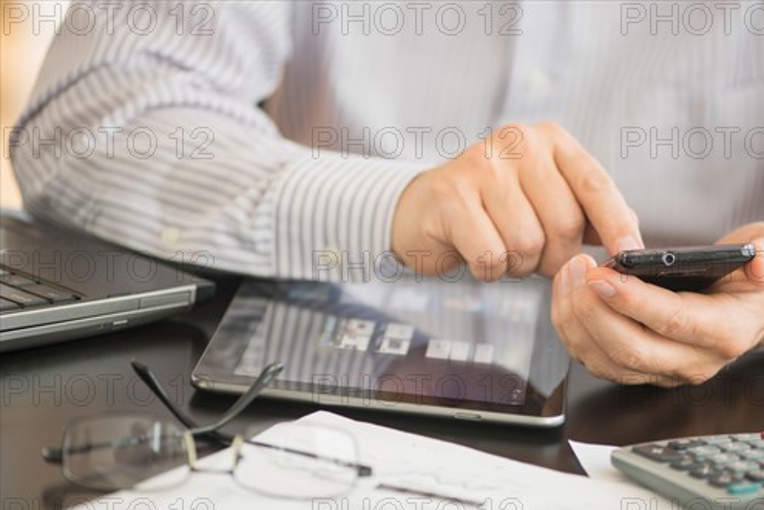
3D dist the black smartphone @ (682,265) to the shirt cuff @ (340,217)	282 millimetres
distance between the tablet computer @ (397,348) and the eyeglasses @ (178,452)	194 millimetres
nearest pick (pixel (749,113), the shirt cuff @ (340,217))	the shirt cuff @ (340,217)
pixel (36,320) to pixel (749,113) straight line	578 millimetres
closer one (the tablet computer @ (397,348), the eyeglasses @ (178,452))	the eyeglasses
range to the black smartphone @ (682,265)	761 millimetres
